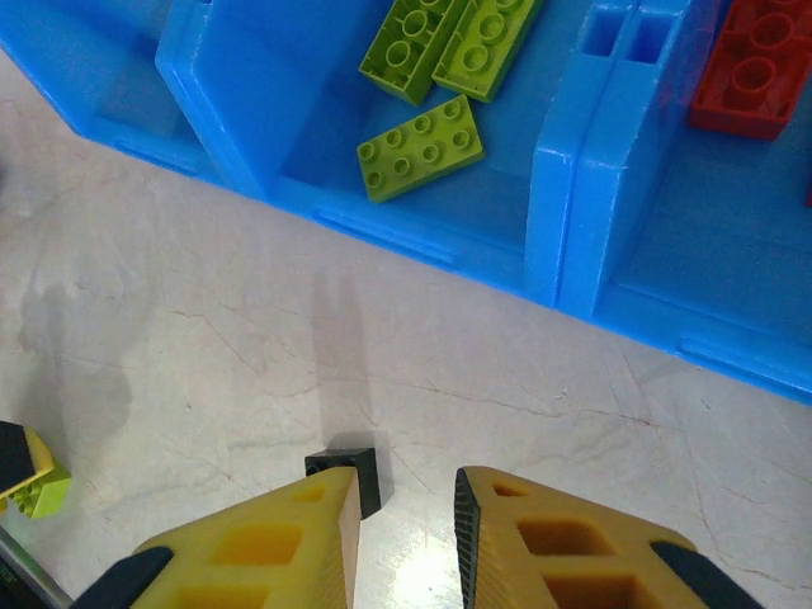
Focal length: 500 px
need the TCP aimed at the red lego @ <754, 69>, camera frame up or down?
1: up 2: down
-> 1
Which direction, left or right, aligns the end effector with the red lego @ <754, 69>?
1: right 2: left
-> 1
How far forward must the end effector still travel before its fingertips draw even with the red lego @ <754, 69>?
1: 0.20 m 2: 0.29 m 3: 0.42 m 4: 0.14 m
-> 4
